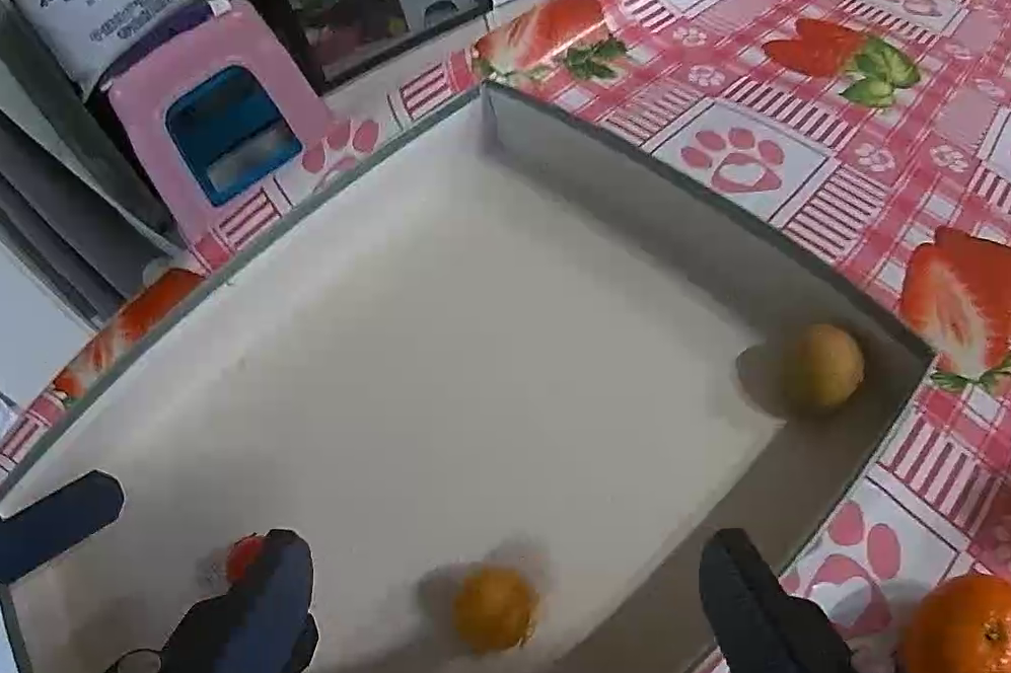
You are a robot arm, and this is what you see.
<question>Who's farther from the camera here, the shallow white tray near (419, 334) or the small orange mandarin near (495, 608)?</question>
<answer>The farther one is the shallow white tray.</answer>
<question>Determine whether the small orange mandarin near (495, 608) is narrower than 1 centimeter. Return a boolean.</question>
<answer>false</answer>
